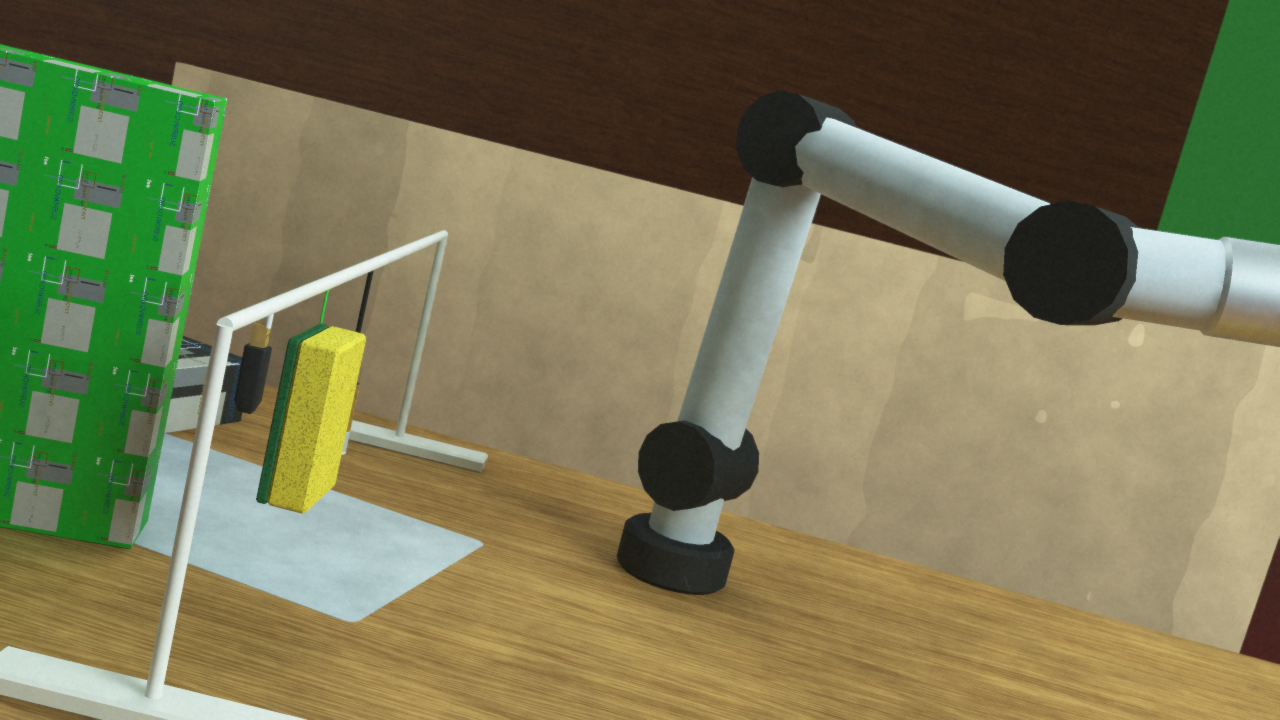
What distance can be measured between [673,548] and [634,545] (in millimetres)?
32

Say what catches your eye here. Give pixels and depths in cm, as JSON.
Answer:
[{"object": "plug", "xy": [253, 370], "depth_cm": 67.8}]

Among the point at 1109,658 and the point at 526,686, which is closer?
the point at 526,686

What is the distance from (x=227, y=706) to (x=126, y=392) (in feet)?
0.808

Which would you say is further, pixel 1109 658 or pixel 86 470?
pixel 1109 658

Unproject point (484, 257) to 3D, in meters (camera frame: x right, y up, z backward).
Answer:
(-0.174, 0.114, -1.485)

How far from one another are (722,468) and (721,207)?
0.521 meters

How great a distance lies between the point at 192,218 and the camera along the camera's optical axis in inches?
31.16

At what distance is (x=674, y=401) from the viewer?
148.1 centimetres

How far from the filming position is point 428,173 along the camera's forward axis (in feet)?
4.855

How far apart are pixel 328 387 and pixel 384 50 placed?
3.484 metres

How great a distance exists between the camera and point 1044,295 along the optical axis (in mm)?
723

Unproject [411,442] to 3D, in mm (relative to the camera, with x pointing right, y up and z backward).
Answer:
(-202, -73, -1176)

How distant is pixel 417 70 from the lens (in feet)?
13.419

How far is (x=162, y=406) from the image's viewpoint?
0.833 m

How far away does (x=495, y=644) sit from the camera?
824 millimetres

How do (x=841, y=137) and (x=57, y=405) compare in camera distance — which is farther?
(x=841, y=137)

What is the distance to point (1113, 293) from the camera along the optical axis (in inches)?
27.72
